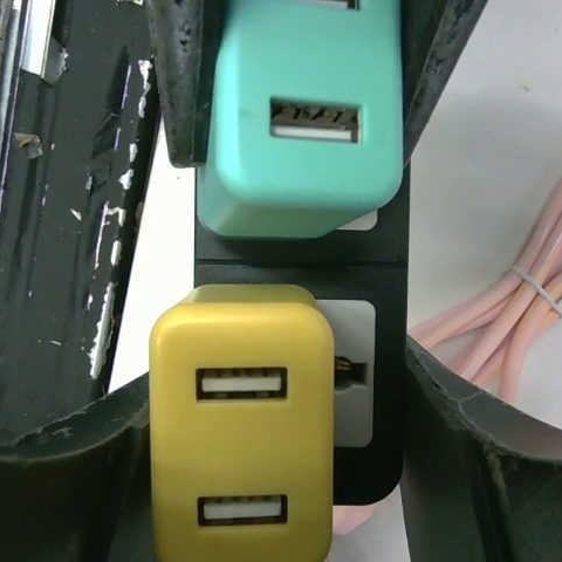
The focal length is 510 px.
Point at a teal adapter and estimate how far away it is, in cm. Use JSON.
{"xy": [299, 172], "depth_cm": 6.4}
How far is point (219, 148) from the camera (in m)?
0.065
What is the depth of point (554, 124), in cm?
21.4
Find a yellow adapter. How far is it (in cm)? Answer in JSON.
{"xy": [240, 342], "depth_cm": 6.9}
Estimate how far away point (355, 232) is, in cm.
11.2
